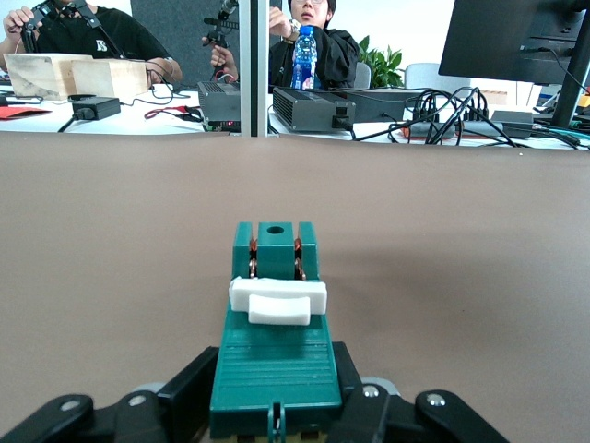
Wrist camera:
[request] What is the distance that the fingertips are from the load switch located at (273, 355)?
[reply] 39 millimeters
